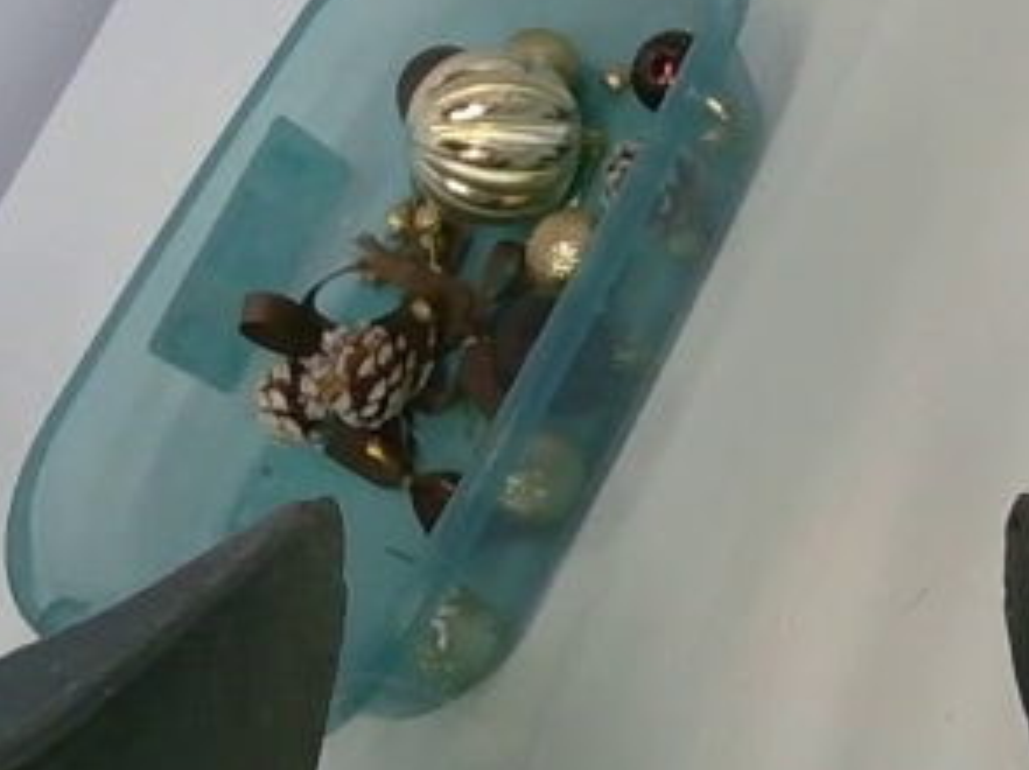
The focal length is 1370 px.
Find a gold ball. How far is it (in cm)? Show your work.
Position in the image: (551, 239)
Endpoints: (537, 285), (576, 206)
Size in pixels = √((576 - 537)² + (285 - 206)²) = 88 px
Actual size ≈ 3.6 cm
Distance = focal length · actual size / size in pixels = 1370 · 3.6 / 88 = 56.0 cm
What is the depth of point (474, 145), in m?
0.56
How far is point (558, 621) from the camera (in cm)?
50.8
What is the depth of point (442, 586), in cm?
43.5
